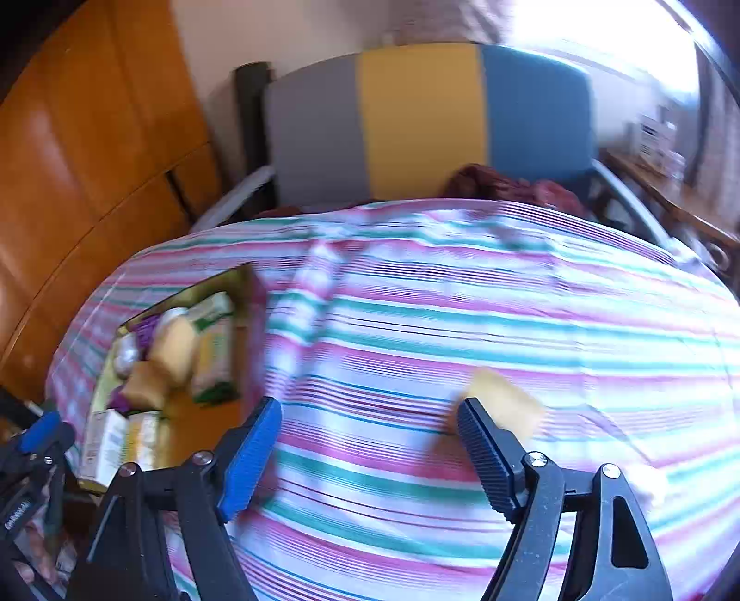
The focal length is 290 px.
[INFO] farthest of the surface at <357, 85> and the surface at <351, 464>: the surface at <357, 85>
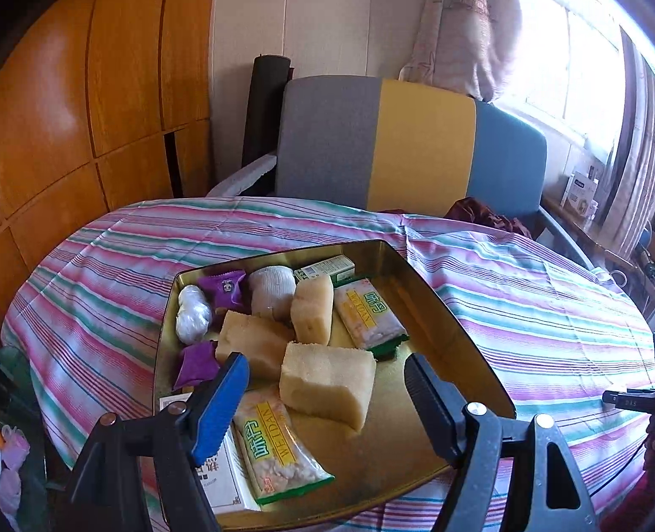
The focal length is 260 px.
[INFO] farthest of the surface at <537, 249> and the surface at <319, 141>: the surface at <319, 141>
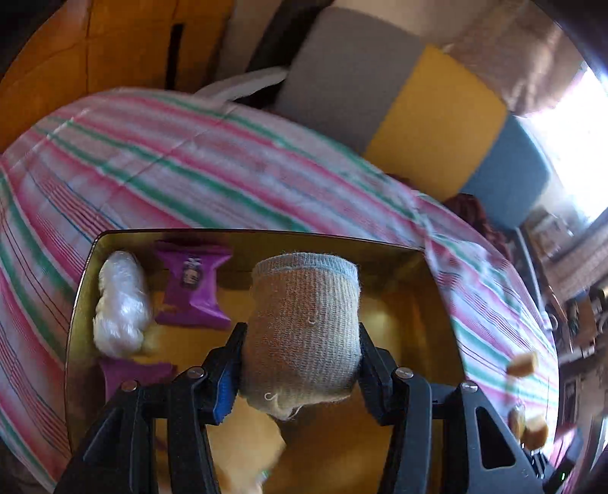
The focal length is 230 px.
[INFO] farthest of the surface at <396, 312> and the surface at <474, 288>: the surface at <474, 288>
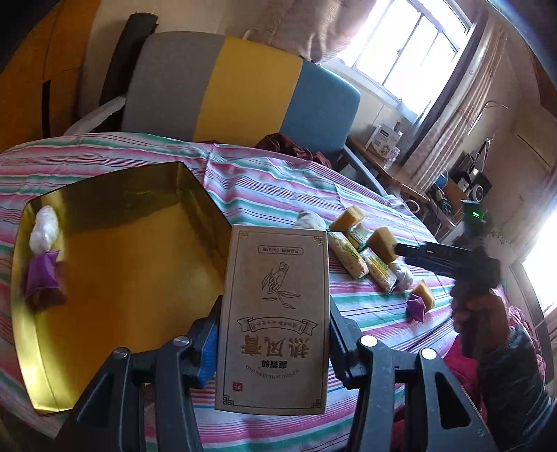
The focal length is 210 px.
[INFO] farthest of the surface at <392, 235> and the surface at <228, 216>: the surface at <392, 235>
